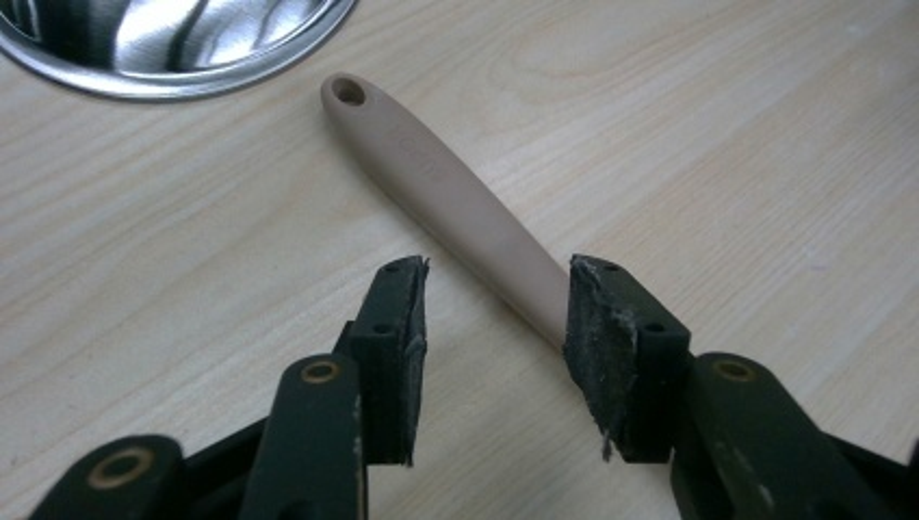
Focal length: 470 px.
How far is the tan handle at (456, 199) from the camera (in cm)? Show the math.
Actual size ≈ 2.3 cm
Edges: (427, 229), (478, 178)
Size in pixels = √((478 - 427)² + (229 - 178)²) = 72 px
Distance = focal length · actual size / size in pixels = 470 · 2.3 / 72 = 15.0 cm
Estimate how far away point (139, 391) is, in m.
0.13
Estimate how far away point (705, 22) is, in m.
0.20
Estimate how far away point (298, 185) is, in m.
0.16
